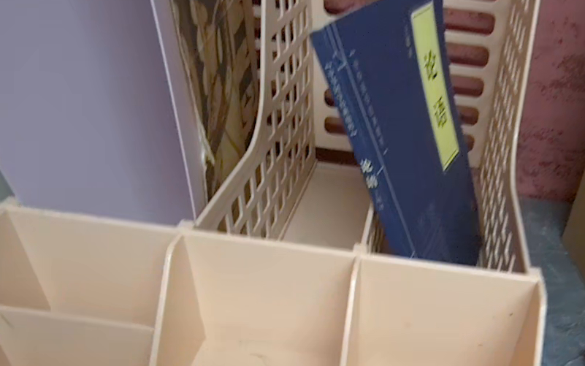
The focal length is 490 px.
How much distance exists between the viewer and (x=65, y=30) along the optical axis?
259mm

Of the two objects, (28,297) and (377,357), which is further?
(28,297)

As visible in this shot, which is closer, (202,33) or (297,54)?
(202,33)

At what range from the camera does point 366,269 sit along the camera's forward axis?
0.22 m

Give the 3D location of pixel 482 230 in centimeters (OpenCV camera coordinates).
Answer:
(14.9, 3.3, 36.5)

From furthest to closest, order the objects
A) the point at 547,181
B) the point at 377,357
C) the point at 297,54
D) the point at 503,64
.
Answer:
the point at 547,181
the point at 297,54
the point at 503,64
the point at 377,357

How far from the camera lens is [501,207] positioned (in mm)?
307

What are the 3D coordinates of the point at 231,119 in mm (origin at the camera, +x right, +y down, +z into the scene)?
(-36, -36, 351)

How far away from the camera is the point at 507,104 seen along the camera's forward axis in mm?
336

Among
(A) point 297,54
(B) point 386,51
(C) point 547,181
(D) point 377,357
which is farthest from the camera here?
(C) point 547,181

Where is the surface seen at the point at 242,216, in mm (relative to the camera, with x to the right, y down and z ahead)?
(-27, 20, 309)

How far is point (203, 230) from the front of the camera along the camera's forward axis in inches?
10.06

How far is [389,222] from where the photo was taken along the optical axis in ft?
0.82

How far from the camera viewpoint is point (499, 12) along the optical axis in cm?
38.4

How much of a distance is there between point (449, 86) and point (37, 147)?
0.772 ft

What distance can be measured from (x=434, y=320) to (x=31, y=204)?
19.8cm

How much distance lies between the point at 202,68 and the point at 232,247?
9.5 cm

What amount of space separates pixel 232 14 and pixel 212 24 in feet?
0.20

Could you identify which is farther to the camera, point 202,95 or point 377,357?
point 202,95

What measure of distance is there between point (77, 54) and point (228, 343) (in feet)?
0.47

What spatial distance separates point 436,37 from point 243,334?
20.5cm

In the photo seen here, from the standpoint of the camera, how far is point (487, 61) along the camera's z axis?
1.326ft

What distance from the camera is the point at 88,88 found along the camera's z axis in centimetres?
27.6
